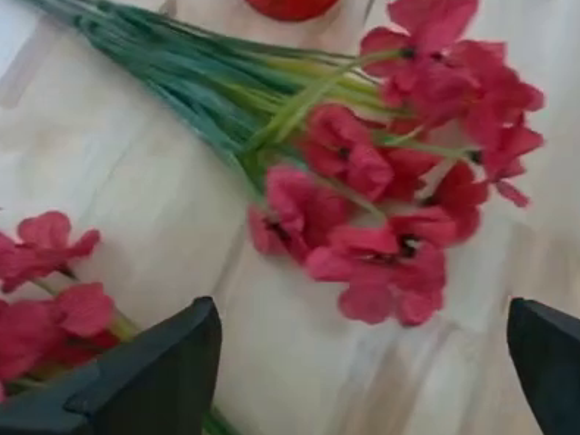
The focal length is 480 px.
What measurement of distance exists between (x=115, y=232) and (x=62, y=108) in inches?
2.37

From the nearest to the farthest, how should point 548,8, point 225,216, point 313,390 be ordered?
point 313,390
point 225,216
point 548,8

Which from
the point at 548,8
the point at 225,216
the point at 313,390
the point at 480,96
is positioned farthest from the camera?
the point at 548,8

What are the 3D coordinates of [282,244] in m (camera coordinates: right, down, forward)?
(-0.002, 0.010, 0.175)

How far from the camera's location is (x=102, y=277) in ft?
0.59

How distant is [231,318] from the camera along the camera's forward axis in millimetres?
176

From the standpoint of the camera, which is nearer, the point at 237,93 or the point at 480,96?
the point at 480,96

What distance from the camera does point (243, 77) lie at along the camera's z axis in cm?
19.1

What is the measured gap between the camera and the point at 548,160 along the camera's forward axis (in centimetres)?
19.6

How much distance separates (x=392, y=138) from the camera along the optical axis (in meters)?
0.16

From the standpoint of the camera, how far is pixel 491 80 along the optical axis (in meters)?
0.14

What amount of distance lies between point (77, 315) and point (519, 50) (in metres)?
0.21

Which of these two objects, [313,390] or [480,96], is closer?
[480,96]

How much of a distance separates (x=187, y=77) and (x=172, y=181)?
4.2cm

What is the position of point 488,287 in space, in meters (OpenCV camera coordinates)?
(0.077, 0.027, 0.179)

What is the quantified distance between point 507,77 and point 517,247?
0.07 meters

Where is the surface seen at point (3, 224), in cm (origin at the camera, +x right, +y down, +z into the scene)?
(-10.8, 0.3, 18.8)

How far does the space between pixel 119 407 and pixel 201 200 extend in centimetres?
13.1

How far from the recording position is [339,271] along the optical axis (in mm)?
139

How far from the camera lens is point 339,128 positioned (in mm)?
155

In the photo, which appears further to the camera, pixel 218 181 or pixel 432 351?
pixel 218 181

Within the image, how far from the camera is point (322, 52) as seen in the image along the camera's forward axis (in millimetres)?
213
